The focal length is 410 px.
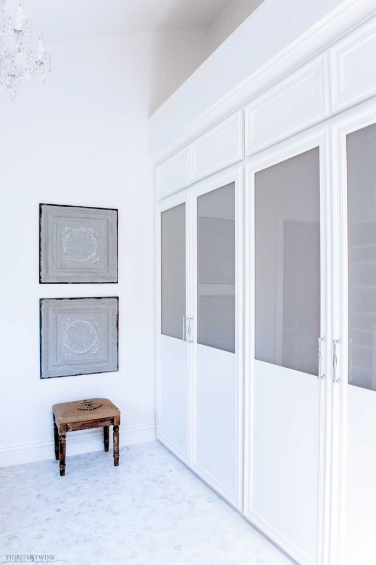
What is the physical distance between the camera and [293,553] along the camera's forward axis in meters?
1.93

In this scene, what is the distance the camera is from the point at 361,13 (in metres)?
1.54

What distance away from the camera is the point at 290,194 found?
1.98 meters

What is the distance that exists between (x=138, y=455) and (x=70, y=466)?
51 cm

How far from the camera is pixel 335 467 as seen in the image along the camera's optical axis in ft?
5.59

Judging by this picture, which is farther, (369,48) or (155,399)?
(155,399)

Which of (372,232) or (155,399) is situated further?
(155,399)

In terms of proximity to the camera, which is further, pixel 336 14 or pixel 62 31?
pixel 62 31

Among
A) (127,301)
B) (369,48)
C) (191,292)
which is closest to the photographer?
(369,48)

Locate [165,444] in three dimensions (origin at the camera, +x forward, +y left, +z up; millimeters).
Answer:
(3289, 183, -1314)

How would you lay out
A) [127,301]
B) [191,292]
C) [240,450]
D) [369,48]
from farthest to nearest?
1. [127,301]
2. [191,292]
3. [240,450]
4. [369,48]

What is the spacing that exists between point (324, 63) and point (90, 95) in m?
2.09

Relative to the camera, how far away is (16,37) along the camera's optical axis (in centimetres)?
176

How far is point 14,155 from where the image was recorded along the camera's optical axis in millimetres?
2982

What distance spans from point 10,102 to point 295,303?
8.30 ft

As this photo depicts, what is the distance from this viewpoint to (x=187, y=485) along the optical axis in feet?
8.77

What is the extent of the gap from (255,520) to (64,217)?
2392 mm

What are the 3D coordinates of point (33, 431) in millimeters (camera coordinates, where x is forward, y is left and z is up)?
(3049, 1158, -1115)

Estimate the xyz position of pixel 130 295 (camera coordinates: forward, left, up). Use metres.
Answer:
(3.39, 0.48, -0.11)

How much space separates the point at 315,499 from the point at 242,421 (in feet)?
1.94

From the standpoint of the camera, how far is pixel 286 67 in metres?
1.94

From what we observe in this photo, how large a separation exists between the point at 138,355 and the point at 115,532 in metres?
1.45

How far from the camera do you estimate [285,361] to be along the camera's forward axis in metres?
1.99
